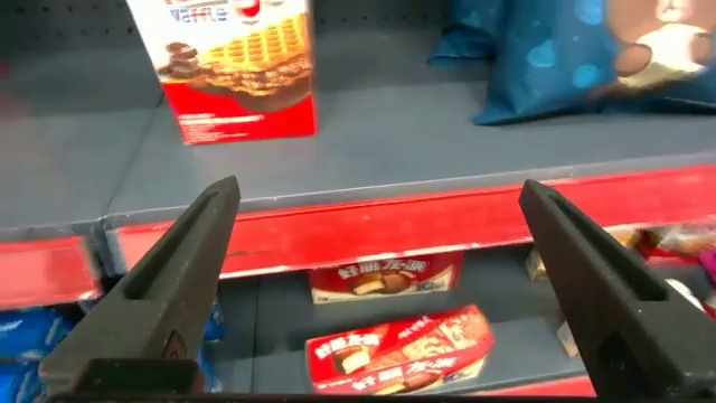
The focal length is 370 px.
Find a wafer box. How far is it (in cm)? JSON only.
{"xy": [239, 67], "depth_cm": 25.4}
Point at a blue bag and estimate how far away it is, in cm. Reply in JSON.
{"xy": [571, 56], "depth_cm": 24.7}
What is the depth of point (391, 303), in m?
0.65
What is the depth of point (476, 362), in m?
0.49
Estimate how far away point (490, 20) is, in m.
0.34
